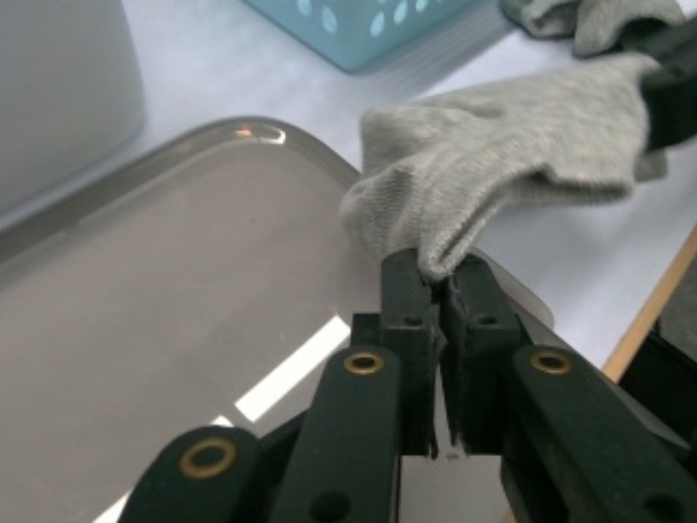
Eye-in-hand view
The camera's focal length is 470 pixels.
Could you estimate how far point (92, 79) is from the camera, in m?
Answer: about 0.15 metres
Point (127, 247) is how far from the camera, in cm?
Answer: about 16 centimetres
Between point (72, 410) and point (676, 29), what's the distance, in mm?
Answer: about 181 millimetres
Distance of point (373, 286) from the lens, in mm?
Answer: about 157 millimetres
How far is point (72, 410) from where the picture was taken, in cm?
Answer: about 13 centimetres
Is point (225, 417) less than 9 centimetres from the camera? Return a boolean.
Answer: false
